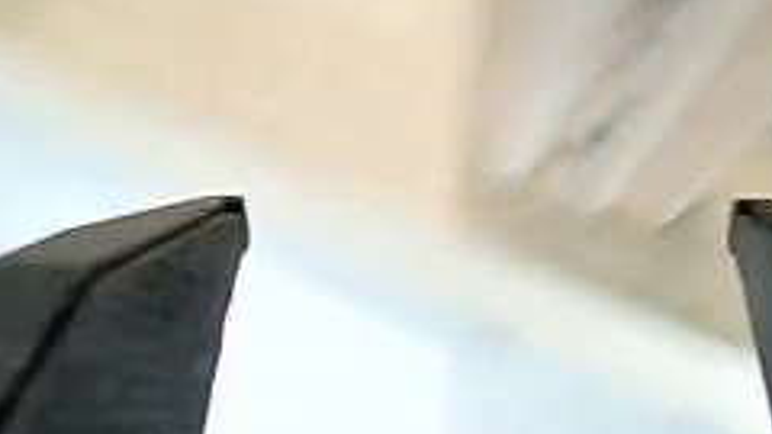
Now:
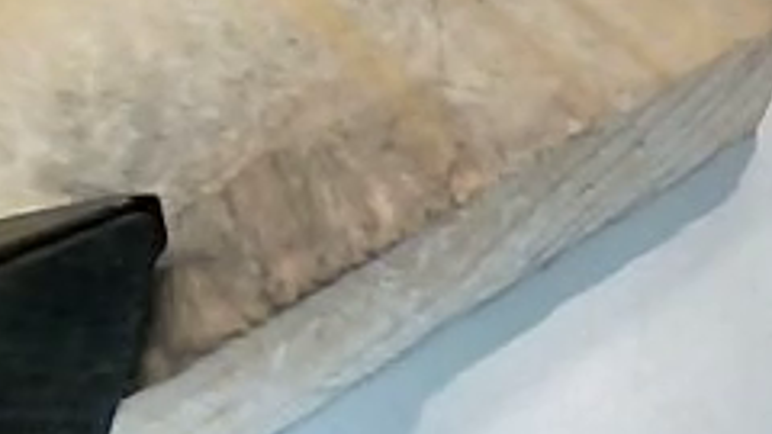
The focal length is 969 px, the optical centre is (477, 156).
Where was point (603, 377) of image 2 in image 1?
out of view
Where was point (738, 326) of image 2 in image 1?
out of view
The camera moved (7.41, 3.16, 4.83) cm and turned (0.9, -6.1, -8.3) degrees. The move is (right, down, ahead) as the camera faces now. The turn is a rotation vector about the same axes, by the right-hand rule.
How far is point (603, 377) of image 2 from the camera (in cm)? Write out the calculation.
Same point in image 1: out of view, so can't triangulate
Depth ≈ 11.8 cm
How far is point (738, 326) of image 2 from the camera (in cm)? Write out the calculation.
Same point in image 1: out of view, so can't triangulate
Depth ≈ 12.3 cm
